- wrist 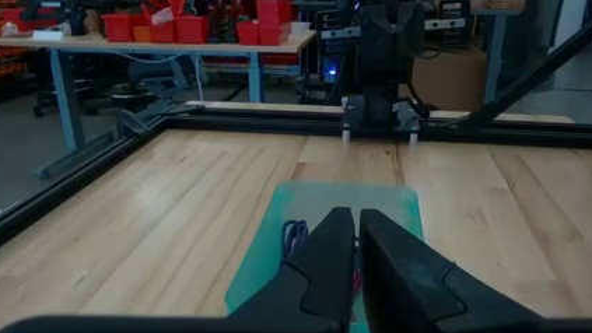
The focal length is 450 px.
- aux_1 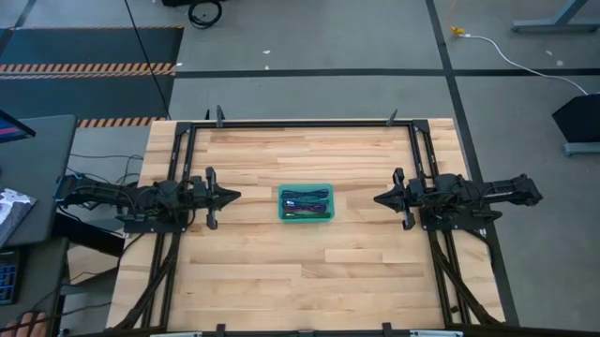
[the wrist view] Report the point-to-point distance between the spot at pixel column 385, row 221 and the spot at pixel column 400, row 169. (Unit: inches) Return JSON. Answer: {"answer_in": 21.1}
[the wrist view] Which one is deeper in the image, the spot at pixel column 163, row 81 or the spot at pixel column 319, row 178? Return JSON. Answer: {"answer": "spot at pixel column 163, row 81"}
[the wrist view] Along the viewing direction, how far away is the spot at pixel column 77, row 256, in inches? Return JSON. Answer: {"answer_in": 17.1}
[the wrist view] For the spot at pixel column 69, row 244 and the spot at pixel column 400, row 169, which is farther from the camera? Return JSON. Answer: {"answer": "spot at pixel column 400, row 169"}
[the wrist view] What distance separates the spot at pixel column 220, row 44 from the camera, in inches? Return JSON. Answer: {"answer_in": 89.6}
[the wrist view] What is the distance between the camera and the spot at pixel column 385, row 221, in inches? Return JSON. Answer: {"answer_in": 3.7}
